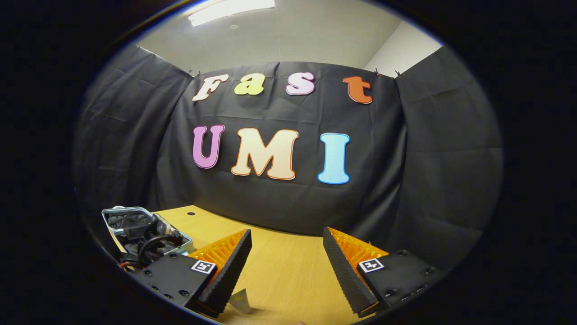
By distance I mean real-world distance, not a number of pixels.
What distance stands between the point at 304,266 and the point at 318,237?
0.279 meters

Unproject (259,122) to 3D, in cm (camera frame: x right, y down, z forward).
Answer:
(-17.1, -29.6, 79.5)

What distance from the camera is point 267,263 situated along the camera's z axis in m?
0.429

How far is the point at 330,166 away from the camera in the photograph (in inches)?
28.63

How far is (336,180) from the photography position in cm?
71.3

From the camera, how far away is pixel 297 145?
2.496 feet

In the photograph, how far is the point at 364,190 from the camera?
68.2 centimetres

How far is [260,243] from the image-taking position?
576 millimetres

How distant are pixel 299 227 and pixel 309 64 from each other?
1.245 m

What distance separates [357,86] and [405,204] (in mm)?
884

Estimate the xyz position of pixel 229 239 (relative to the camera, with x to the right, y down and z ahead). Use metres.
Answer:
(-0.059, 0.082, 0.117)

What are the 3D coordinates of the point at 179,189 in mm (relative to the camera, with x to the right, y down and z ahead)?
(-843, 200, 849)

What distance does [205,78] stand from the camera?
889mm

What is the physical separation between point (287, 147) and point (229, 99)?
0.586 m

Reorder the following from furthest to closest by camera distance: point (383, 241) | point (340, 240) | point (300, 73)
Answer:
point (300, 73), point (383, 241), point (340, 240)

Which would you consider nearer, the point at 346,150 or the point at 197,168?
the point at 346,150

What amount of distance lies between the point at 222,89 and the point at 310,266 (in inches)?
52.08

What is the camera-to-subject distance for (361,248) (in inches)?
3.67

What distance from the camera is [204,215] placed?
0.747 m

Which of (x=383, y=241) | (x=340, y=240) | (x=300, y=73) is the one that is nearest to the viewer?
(x=340, y=240)

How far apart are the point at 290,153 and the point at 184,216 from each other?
2.553 feet

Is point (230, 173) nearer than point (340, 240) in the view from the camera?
No

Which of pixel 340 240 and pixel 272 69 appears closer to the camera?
pixel 340 240
